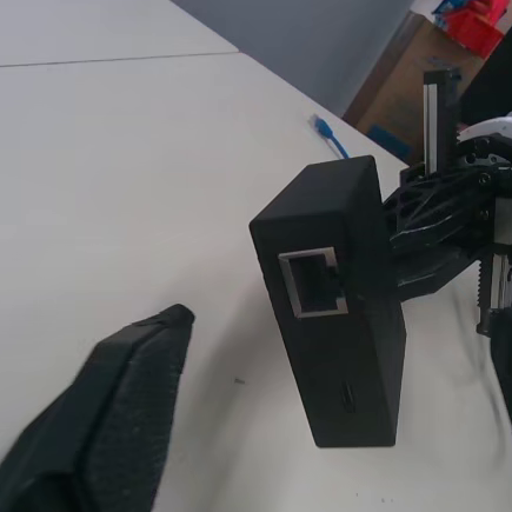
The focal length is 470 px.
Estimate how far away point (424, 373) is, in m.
0.291
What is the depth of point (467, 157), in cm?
17.8
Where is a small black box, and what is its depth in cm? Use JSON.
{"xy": [320, 234], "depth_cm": 9.3}
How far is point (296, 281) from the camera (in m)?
0.099
